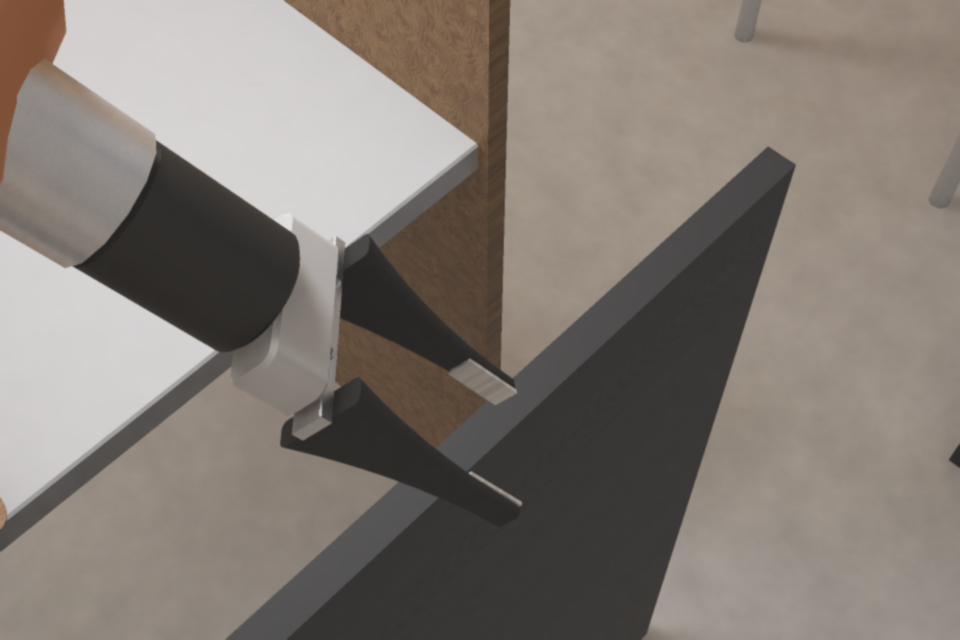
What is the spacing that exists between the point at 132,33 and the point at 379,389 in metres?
0.572

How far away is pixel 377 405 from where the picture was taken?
46.0 cm

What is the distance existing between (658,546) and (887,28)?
107.9cm

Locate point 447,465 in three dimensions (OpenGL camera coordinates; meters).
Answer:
(-0.012, -0.055, -0.491)

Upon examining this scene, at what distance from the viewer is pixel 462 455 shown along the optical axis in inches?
25.08

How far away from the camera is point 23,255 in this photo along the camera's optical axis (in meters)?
0.893

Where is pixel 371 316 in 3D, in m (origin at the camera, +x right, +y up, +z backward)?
(-0.044, 0.001, -0.522)

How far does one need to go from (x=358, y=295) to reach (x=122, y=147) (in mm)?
131

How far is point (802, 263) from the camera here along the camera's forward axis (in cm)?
166.7

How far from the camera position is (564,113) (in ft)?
5.930

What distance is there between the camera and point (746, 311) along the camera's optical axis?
0.860 m

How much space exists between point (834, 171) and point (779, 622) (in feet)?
2.135

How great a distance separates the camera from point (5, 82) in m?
0.379

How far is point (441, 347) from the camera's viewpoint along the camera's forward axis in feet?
1.765

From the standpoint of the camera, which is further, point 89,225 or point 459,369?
point 459,369

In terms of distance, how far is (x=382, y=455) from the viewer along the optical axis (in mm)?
478

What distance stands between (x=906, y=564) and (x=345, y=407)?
114.7 centimetres

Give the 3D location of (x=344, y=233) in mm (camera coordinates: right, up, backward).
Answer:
(-95, 60, -903)

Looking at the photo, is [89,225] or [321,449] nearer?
[89,225]

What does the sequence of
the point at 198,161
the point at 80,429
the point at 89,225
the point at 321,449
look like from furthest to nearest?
the point at 198,161
the point at 80,429
the point at 321,449
the point at 89,225

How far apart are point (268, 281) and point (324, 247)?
5.2cm

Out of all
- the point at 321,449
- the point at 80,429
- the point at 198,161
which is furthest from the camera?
the point at 198,161
